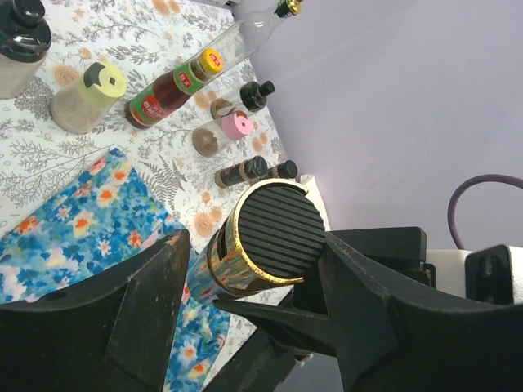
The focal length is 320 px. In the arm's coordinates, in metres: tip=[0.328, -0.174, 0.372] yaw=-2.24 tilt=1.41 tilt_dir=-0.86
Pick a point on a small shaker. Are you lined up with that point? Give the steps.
Small shaker: at (253, 167)
Going straight down, the gripper lands at: (252, 237)
Error right in the picture: about 0.271 m
Error up in the picture: about 0.254 m
Picture right, in the arm's axes = (cos(yaw), sin(yaw)) = (cos(-2.24), sin(-2.24)) = (-0.620, -0.784)
Picture up, in the arm's axes = (-sin(yaw), cos(yaw)) = (0.784, -0.620)
Move = error right * picture right + error up * picture up = 0.271 * (-0.620, -0.784) + 0.254 * (0.784, -0.620) = (0.031, -0.370) m
New position = tip + move = (0.328, -0.174) + (0.031, -0.370) = (0.359, -0.544) m
Length of the move = sqrt(0.031^2 + (-0.370)^2) = 0.371 m
Lined up (within 0.02 m)? 0.371 >= 0.02, so no
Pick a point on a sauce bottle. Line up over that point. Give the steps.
Sauce bottle: at (172, 90)
Going straight down, the gripper lands at: (252, 237)
Error right in the picture: about 0.076 m (measured in the arm's xy plane; from this camera angle, the point appears left of the landing spot)
Error up in the picture: about 0.287 m
Picture right, in the arm's axes = (cos(yaw), sin(yaw)) = (cos(-2.24), sin(-2.24)) = (-0.620, -0.784)
Picture up, in the arm's axes = (-sin(yaw), cos(yaw)) = (0.784, -0.620)
Move = error right * picture right + error up * picture up = 0.076 * (-0.620, -0.784) + 0.287 * (0.784, -0.620) = (0.178, -0.238) m
New position = tip + move = (0.328, -0.174) + (0.178, -0.238) = (0.506, -0.412) m
Length of the move = sqrt(0.178^2 + (-0.238)^2) = 0.297 m
Lined up already (within 0.02 m)? 0.297 >= 0.02, so no
